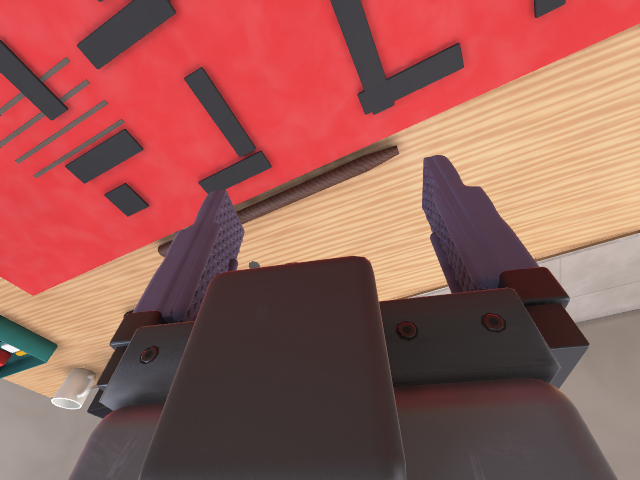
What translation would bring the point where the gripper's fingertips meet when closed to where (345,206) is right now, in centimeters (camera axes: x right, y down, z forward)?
(4.1, -3.6, 37.6)

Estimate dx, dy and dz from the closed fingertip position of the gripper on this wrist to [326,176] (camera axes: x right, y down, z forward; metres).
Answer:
(0.007, -0.076, 0.317)

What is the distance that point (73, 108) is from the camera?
0.42 meters

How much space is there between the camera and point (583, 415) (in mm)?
1726

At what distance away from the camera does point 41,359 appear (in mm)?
788

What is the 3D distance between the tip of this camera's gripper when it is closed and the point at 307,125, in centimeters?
31.2

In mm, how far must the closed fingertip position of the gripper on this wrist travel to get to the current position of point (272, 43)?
309

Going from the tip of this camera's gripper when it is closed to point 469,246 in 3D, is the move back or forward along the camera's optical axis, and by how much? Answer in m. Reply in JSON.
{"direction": "back", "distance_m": 0.061}

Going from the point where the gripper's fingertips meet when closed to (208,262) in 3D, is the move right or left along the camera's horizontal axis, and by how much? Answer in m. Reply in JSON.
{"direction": "left", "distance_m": 0.048}

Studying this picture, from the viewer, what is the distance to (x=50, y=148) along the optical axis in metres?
0.46

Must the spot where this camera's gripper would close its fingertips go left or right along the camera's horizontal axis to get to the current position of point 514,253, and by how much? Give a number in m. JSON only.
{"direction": "right", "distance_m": 0.053}

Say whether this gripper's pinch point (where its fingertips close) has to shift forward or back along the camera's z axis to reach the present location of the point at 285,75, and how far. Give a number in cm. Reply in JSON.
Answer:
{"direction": "forward", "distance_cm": 23.7}

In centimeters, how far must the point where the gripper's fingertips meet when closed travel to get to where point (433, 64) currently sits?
32.3

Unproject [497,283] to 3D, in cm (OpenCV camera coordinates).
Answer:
(4.9, 1.2, 8.6)

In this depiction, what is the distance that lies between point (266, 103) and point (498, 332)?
0.42 m

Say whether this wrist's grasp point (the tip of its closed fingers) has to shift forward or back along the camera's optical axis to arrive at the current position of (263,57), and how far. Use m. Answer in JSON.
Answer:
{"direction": "forward", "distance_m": 0.225}

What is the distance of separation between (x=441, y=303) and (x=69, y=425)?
3296 mm

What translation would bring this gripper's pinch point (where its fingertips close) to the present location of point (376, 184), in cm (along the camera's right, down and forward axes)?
(8.9, -6.9, 34.7)

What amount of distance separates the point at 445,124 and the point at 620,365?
89.06 inches

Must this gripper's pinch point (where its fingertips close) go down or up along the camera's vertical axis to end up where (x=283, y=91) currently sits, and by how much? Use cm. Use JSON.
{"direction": "up", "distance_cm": 17.4}
